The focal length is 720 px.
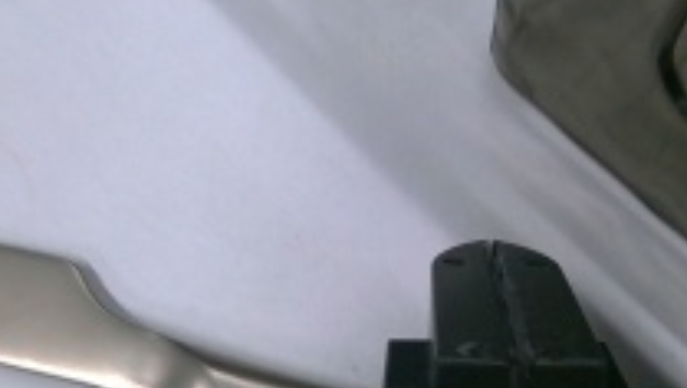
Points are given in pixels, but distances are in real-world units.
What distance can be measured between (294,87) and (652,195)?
72 millimetres

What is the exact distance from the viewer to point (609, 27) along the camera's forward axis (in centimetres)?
10.5

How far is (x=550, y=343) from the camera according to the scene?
0.245 feet

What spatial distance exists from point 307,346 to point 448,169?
4.2 centimetres

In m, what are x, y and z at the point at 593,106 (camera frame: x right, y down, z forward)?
(0.043, -0.015, 0.121)

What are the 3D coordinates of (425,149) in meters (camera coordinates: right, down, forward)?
(0.016, -0.008, 0.138)

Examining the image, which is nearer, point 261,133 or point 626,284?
point 626,284

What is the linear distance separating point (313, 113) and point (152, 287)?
4.5 cm

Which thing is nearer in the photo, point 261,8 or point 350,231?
point 350,231

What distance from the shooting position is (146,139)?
0.477ft

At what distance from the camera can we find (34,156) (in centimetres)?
14.7

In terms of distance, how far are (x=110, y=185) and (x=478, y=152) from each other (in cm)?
7.1

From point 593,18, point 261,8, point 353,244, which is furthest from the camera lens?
point 261,8

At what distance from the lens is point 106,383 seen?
125 mm

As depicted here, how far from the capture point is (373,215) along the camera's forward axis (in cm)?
13.3

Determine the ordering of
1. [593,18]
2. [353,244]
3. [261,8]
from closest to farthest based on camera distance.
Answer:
1. [593,18]
2. [353,244]
3. [261,8]

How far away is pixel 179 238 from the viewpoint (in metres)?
0.136

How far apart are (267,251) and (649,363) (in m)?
0.070

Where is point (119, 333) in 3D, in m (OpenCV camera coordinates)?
(-0.038, 0.024, 0.127)

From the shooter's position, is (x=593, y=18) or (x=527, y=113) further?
(x=527, y=113)

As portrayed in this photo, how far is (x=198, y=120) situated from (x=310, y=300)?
0.044 meters

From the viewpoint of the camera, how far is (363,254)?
0.427ft

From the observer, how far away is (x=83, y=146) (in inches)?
5.76
